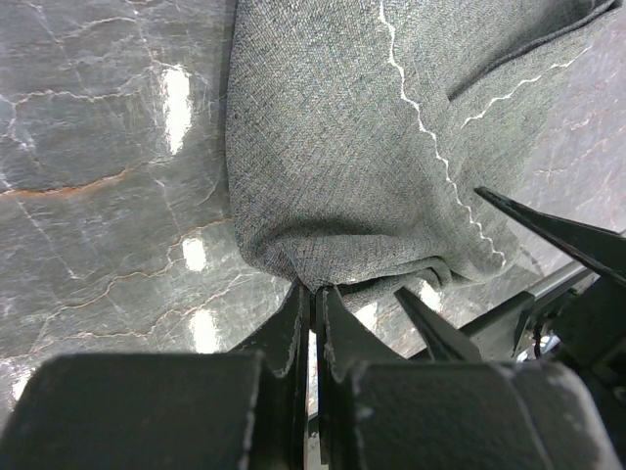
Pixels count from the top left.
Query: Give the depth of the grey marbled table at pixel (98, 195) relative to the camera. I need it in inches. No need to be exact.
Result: 5 inches
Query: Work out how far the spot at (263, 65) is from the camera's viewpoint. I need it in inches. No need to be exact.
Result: 6 inches
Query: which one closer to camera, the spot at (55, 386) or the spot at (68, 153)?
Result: the spot at (55, 386)
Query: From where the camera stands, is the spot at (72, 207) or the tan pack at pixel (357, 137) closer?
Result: not in frame
